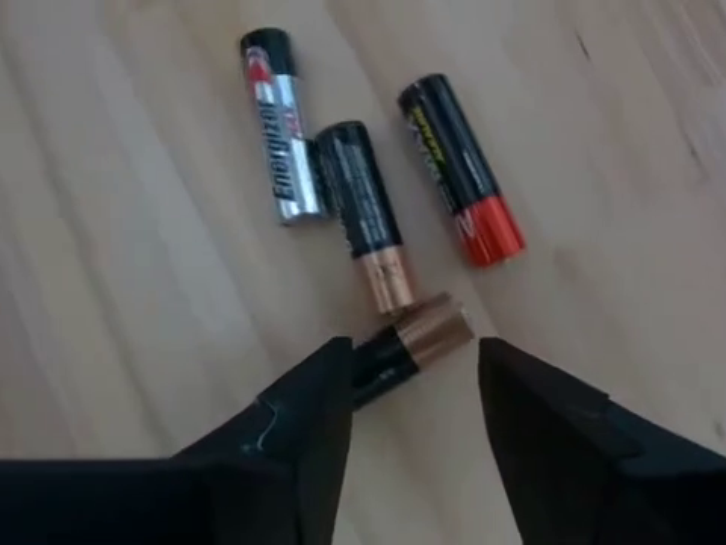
**Question:** How far is the surface at (471, 433) to the surface at (357, 411), in cm?
**Answer:** 3.0 cm

**Question:** What's the camera's distance to the surface at (310, 362), in cm?
**Answer:** 9.1 cm

**Question:** In this image, is the surface at (135, 424) over 6 cm away from the camera? Return a boolean.
**Answer:** true

**Question:** depth of the surface at (88, 132)
Measure in cm.
**Answer:** 13.8 cm

**Question:** Range to the surface at (546, 385), in cm?
**Answer:** 7.9 cm

**Question:** Estimate the distance from the camera to the surface at (471, 433). Measure in cm.
**Answer:** 12.6 cm

**Question:** How far is it from the surface at (88, 132) over to the surface at (262, 44), in cm?
**Answer:** 5.7 cm

**Question:** how far away is the surface at (135, 424) from the surface at (546, 385)
Measure in cm.
**Answer:** 10.8 cm

